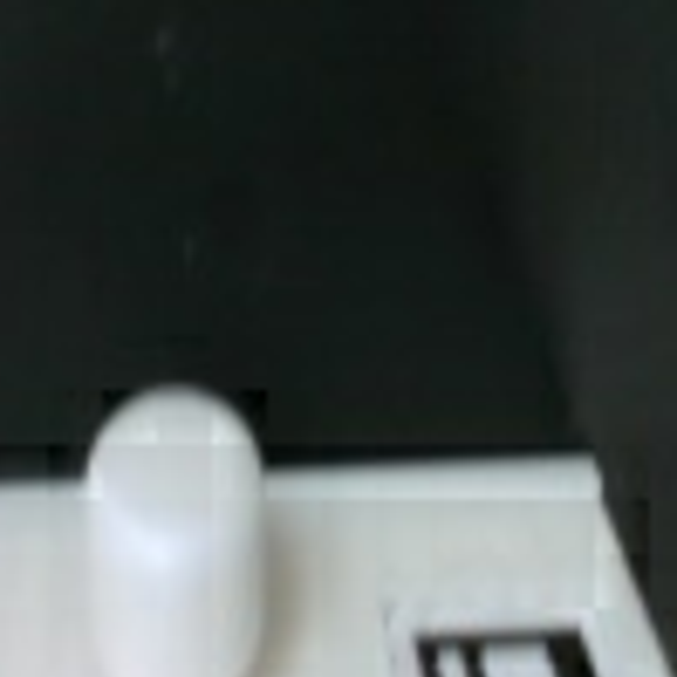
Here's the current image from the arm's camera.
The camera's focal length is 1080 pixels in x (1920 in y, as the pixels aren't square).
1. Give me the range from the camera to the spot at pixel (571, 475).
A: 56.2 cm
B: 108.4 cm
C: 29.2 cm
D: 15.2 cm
D
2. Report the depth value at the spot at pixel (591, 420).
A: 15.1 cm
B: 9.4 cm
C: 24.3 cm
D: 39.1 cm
A
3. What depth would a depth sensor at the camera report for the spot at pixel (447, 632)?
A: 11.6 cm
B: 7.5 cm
A
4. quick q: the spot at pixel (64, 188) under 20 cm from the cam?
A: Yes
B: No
A
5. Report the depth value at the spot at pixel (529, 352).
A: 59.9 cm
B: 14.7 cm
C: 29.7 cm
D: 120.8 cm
B
